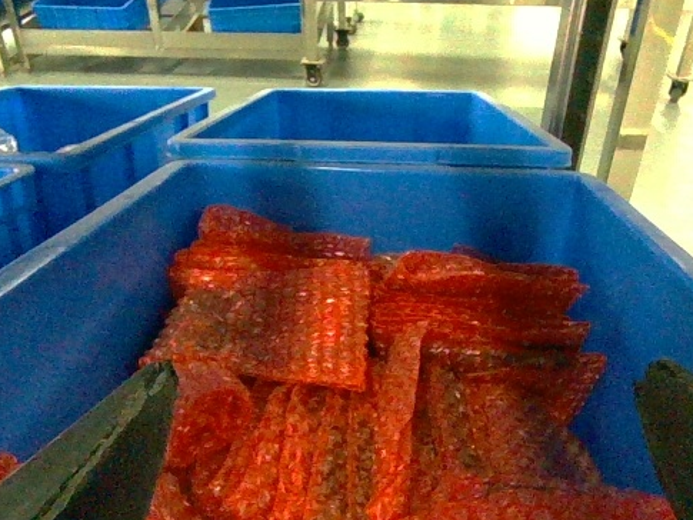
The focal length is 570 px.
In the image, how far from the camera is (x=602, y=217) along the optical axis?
405 mm

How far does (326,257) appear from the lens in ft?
1.489

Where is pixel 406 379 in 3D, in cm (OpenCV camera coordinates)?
(3.4, 6.7, 32.5)

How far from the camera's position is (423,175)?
18.97 inches

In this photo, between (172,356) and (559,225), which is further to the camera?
(559,225)

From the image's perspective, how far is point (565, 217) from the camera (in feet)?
1.553

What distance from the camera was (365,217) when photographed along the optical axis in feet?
1.627

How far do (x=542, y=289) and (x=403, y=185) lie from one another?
0.149 metres

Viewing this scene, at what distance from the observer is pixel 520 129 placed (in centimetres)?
60.5

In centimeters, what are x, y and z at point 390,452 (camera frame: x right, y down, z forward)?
(2.1, 9.3, 27.8)

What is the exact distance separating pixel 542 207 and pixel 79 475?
0.462m

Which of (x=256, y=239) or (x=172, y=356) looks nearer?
(x=172, y=356)

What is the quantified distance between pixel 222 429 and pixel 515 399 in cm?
18.6

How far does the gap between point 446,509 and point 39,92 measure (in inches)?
37.80

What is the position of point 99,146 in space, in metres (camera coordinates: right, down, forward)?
(-0.243, -0.112, 0.562)

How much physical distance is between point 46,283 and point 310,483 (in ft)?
0.546

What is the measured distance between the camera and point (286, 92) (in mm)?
890

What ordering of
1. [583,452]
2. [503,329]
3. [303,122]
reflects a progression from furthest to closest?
[303,122] → [503,329] → [583,452]

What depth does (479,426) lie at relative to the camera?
0.330 meters

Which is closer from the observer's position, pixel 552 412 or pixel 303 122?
pixel 552 412

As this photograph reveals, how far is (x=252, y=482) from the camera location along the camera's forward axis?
0.259 m

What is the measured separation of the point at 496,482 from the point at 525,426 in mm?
64

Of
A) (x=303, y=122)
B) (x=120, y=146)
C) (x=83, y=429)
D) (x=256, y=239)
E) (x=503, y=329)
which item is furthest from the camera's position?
(x=303, y=122)
